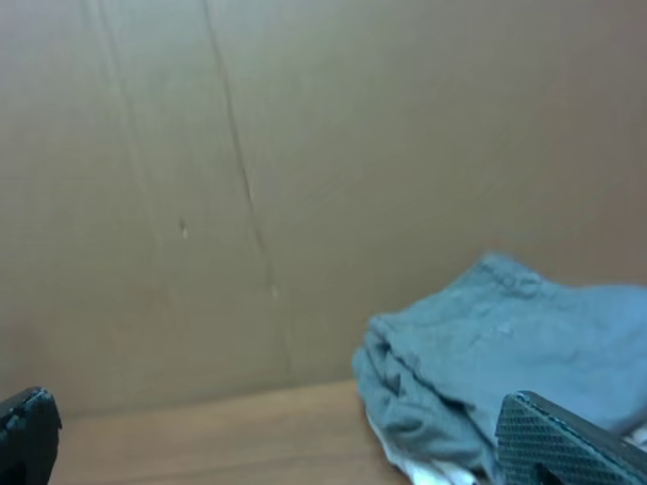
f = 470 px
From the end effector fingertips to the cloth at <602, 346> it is 42.7 centimetres.
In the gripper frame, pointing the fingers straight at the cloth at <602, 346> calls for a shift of 28.3 centimetres to the right and 18.1 centimetres down.
